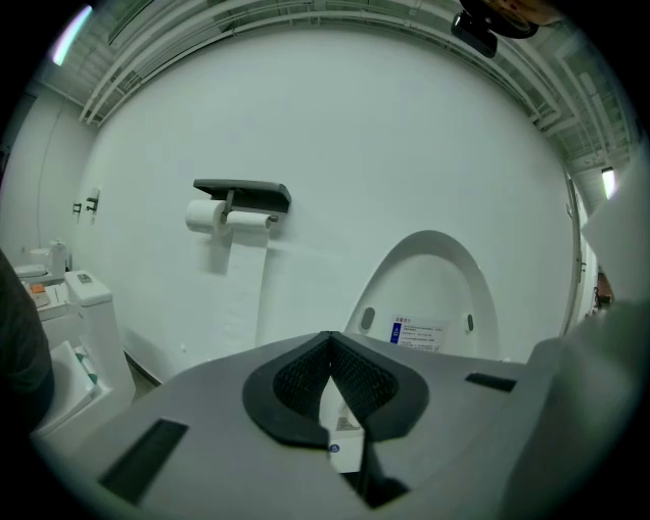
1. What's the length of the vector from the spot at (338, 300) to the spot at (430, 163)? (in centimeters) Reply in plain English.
Straight-line distance, the spot at (338, 300) to the spot at (430, 163): 53.8 cm.
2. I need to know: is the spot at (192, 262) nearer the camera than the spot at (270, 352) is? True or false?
false
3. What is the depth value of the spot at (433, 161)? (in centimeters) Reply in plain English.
The range from the camera to the spot at (433, 161) is 40.3 cm.
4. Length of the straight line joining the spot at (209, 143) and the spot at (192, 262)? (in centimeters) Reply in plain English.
Measured point to point, the spot at (209, 143) and the spot at (192, 262) are 45.0 cm apart.
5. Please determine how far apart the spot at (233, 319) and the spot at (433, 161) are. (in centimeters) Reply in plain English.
From the spot at (233, 319) to the spot at (433, 161) it is 79.2 cm.
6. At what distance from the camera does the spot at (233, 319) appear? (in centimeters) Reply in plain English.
Judging by eye, the spot at (233, 319) is 37.0 cm from the camera.
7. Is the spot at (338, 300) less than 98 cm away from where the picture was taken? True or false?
true
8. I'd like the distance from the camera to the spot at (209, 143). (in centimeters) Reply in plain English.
Along the camera's viewing axis, the spot at (209, 143) is 42.0 cm out.
